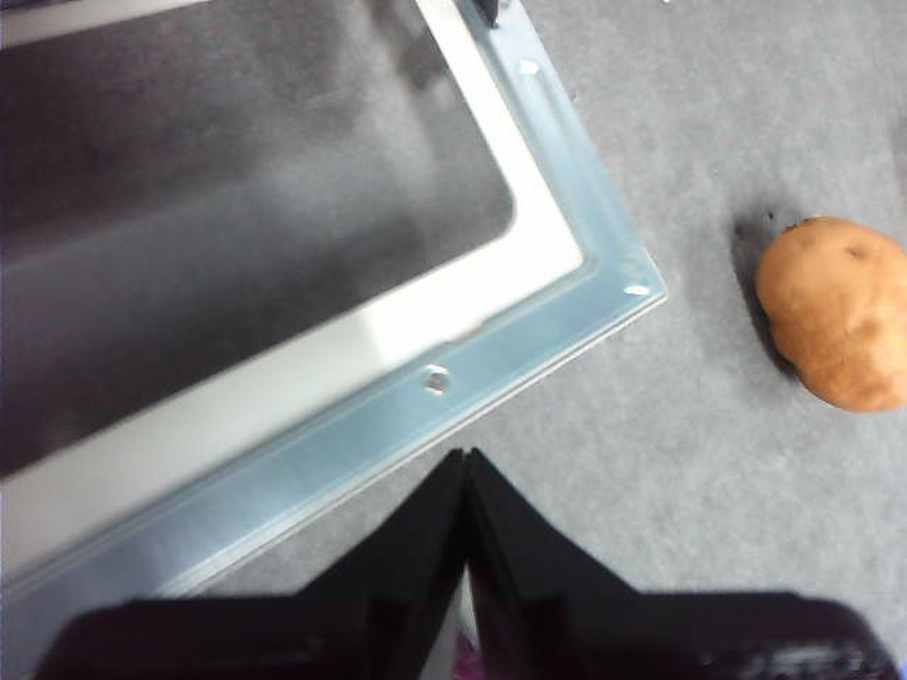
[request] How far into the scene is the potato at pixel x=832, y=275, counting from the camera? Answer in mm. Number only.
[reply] 271
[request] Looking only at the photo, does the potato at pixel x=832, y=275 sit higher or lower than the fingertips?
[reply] higher
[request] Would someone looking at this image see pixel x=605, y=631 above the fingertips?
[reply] no
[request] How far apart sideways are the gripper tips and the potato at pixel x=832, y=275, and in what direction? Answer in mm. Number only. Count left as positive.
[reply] -153
